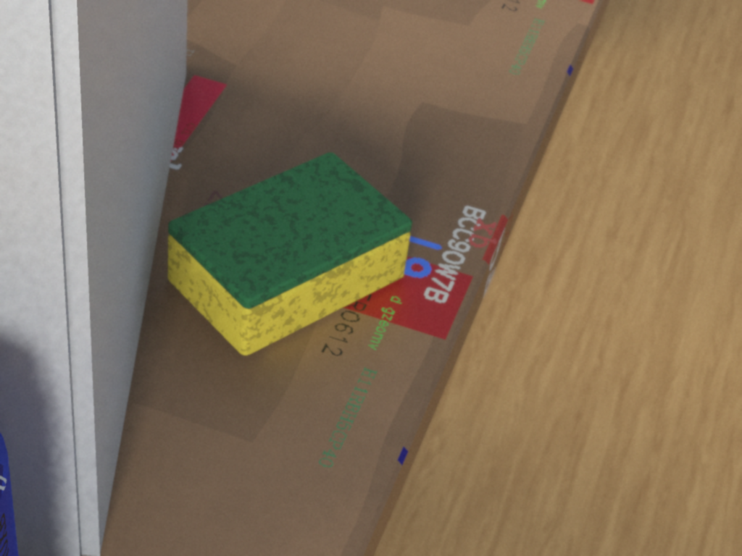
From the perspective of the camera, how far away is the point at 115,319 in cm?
52.3

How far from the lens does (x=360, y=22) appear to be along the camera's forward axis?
0.80 meters

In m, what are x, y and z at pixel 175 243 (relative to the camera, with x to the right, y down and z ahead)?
(-0.081, -0.014, 0.620)

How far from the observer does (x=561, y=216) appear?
83.96 inches

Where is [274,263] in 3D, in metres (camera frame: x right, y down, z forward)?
(-0.039, -0.006, 0.606)

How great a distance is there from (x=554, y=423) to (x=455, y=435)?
5.03 inches

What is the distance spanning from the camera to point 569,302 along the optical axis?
200.4 cm

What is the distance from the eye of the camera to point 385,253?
633 millimetres

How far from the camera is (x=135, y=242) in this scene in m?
0.57

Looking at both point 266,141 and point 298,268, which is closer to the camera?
point 298,268

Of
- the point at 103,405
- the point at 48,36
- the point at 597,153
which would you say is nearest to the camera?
the point at 48,36

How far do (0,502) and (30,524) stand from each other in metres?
0.11

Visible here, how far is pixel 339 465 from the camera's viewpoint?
0.58m

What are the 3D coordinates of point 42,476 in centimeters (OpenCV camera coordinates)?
(-11.0, 6.6, 49.9)

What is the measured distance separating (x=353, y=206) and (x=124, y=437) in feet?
0.46

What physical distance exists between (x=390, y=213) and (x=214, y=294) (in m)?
0.08

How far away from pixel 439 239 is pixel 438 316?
0.162ft

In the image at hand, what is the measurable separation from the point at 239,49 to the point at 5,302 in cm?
35.0

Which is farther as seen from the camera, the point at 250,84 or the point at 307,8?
the point at 307,8

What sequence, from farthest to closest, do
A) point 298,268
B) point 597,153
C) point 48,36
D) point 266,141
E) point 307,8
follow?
point 597,153 → point 307,8 → point 266,141 → point 298,268 → point 48,36

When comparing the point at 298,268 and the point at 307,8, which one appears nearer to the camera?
the point at 298,268

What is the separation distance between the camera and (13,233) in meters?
0.42

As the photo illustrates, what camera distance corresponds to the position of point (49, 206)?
418 mm
